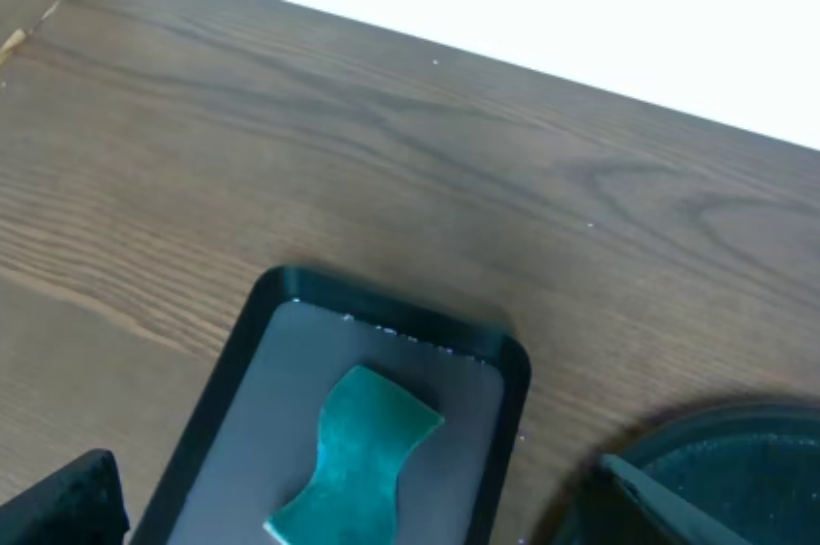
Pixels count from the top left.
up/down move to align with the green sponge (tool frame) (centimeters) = 22 down
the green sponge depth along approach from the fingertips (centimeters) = 19
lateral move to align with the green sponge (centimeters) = 1 left
